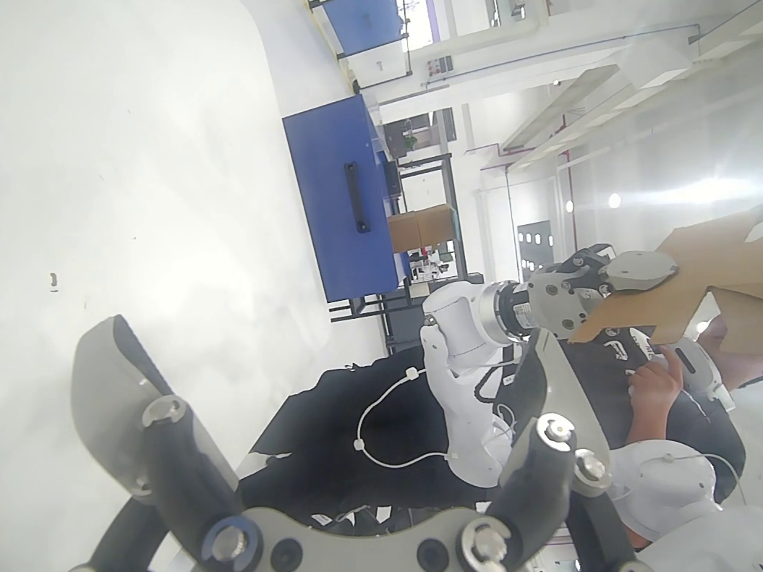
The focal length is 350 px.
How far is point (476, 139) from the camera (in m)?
7.147
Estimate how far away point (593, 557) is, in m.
0.070
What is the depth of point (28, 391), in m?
0.173
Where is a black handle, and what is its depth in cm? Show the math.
Position in the image: (348, 166)
Endpoints: (348, 162), (364, 232)
Apparent size = √((364 − 348)² + (232 − 162)²) = 72 px
Real size ≈ 14.0 cm
Depth = focal length × real size / apparent size = 350 × 14.0 / 72 = 68.1 cm
